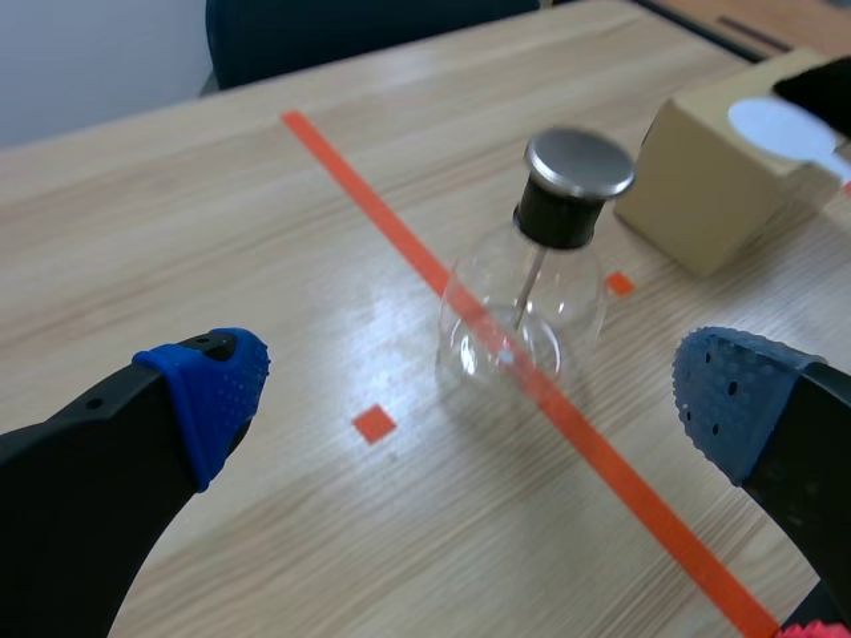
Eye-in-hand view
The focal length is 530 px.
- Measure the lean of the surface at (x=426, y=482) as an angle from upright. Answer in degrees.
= 90
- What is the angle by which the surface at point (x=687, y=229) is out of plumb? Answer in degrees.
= 1
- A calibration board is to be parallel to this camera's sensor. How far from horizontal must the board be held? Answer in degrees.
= 37
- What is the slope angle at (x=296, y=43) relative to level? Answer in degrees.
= 59
